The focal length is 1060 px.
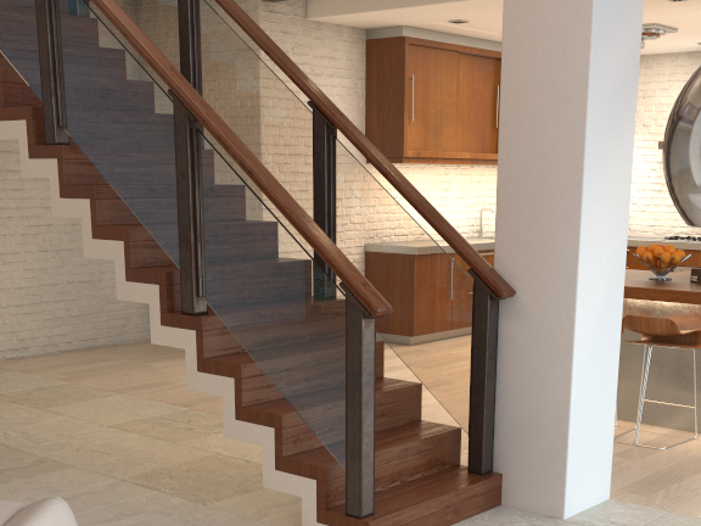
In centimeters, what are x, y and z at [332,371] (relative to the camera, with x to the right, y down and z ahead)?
(-7, 45, 443)

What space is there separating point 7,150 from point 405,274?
5049mm

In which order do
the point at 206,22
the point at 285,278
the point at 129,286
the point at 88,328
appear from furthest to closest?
the point at 88,328
the point at 206,22
the point at 129,286
the point at 285,278

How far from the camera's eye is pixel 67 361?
911cm

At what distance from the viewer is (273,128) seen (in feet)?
19.1

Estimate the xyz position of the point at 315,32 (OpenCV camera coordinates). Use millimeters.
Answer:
(-291, -1923, 9610)

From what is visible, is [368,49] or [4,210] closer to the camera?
[4,210]

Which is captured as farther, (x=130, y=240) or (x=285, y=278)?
(x=130, y=240)

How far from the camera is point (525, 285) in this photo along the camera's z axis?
490cm

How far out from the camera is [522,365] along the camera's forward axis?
16.2 feet

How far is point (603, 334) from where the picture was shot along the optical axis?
4.94m

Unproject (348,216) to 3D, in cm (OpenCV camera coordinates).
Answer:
(-1, -23, 551)

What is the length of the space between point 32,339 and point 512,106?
581 centimetres

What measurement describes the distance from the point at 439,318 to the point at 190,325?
1190 millimetres

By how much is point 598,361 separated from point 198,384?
186 centimetres

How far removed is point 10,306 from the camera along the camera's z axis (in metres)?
9.19

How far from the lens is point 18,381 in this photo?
817 cm

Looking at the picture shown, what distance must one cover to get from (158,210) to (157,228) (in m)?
0.08

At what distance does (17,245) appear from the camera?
9236mm

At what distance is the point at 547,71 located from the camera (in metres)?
4.79

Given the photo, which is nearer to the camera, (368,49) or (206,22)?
(206,22)

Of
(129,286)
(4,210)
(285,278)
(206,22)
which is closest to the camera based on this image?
(285,278)

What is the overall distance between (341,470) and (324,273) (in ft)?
2.78
